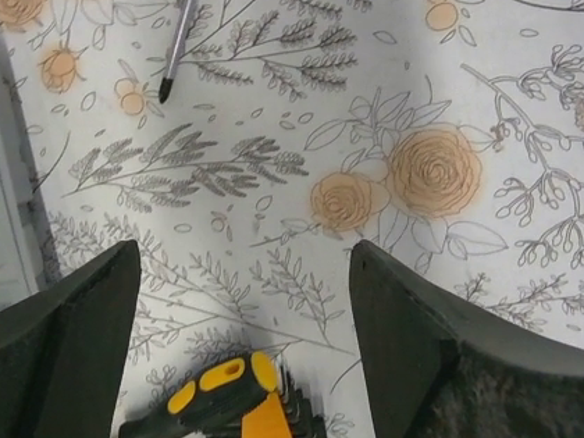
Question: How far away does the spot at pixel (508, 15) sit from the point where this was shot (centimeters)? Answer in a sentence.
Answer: The spot at pixel (508, 15) is at a depth of 22.5 centimeters.

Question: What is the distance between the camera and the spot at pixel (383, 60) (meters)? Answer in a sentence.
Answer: The range from the camera to the spot at pixel (383, 60) is 0.231 meters.

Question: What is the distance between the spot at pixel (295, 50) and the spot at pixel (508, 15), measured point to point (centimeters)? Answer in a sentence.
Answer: The real-world distance between the spot at pixel (295, 50) and the spot at pixel (508, 15) is approximately 8.8 centimeters.

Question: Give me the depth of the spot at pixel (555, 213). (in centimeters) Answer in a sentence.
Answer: Looking through the camera, the spot at pixel (555, 213) is about 23.9 centimeters away.

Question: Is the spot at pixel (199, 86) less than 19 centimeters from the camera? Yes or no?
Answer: No

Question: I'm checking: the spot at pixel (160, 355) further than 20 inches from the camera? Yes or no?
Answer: No

